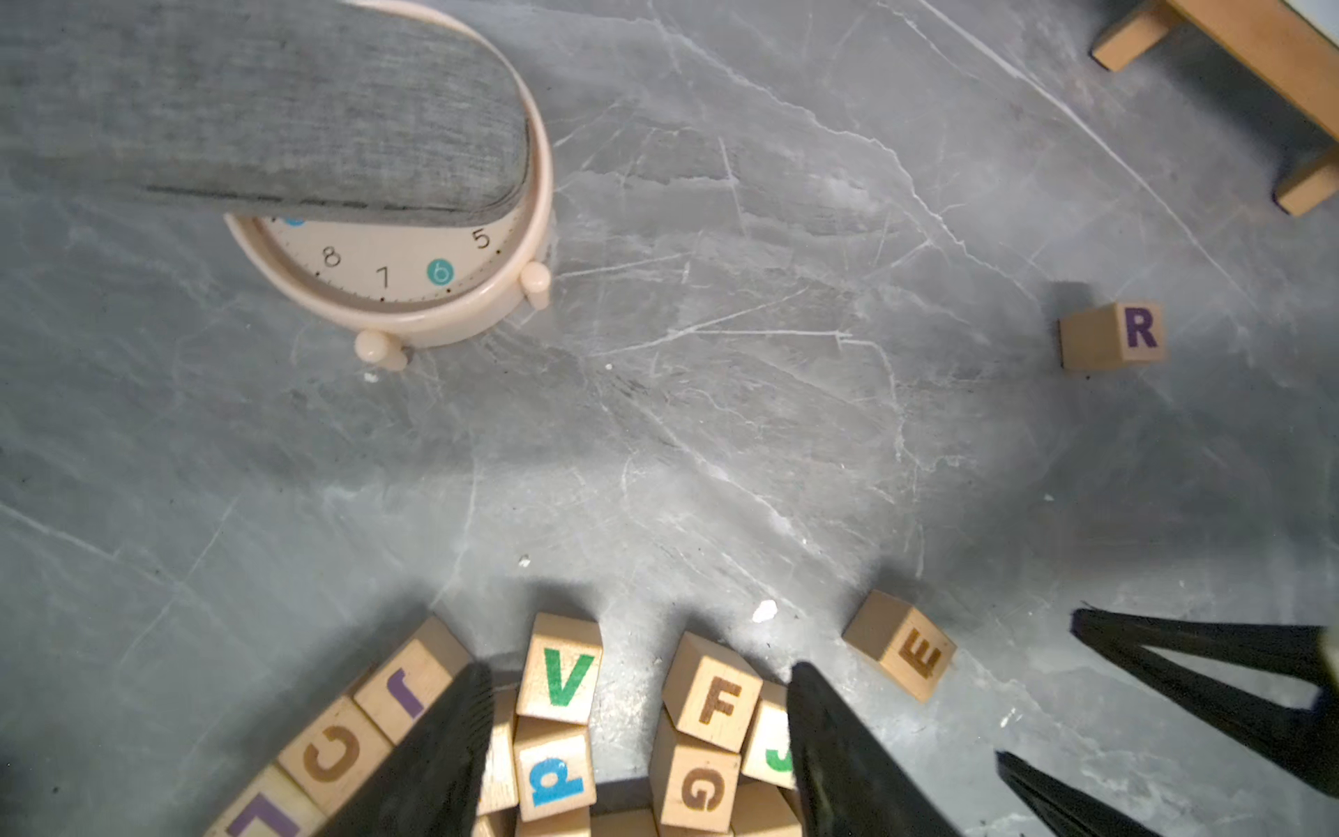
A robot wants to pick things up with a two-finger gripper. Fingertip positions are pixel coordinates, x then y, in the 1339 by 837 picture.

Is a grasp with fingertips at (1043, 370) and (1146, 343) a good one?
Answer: Yes

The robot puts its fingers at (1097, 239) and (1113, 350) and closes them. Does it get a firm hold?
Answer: No

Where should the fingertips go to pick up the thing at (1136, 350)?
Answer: [[1095, 301], [1095, 386]]

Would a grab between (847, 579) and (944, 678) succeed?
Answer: Yes

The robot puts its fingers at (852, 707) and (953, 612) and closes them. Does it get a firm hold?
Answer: Yes

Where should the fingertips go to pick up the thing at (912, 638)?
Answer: [[856, 701], [923, 579]]

